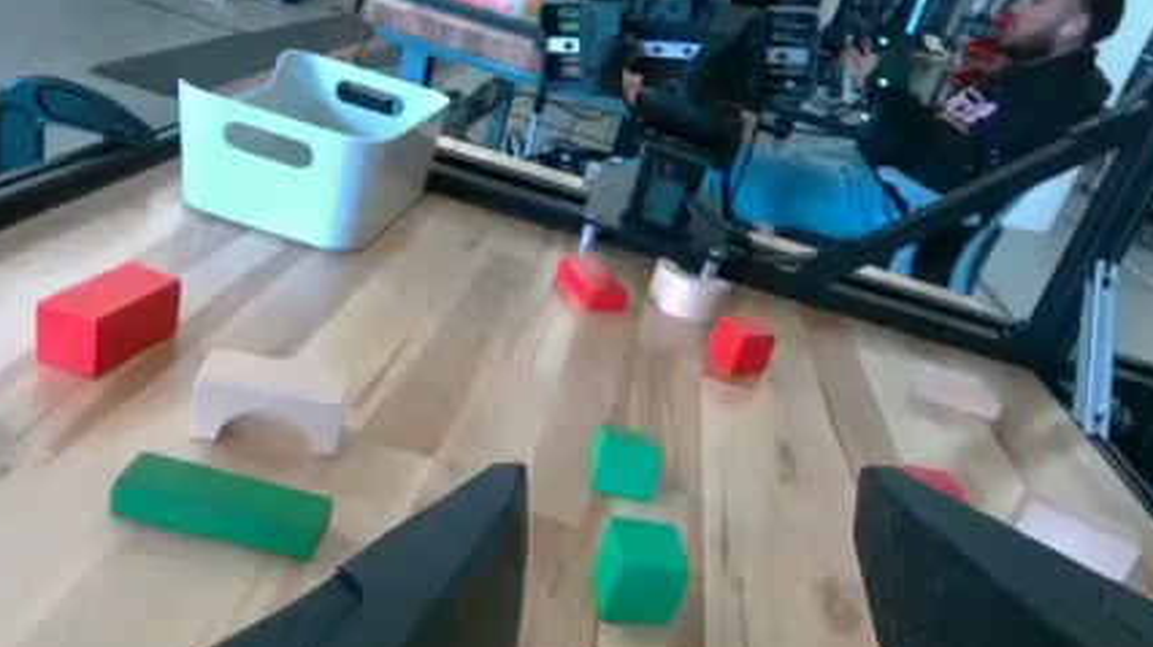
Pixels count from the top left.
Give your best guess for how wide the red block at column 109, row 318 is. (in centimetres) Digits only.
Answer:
3.9
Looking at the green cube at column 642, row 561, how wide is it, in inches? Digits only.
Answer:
1.5
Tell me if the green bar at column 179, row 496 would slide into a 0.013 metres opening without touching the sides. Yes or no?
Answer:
no
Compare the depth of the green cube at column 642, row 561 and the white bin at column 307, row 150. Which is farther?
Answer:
white bin
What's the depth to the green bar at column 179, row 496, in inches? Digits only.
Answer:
12.8
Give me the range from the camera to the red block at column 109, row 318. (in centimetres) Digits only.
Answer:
39.2
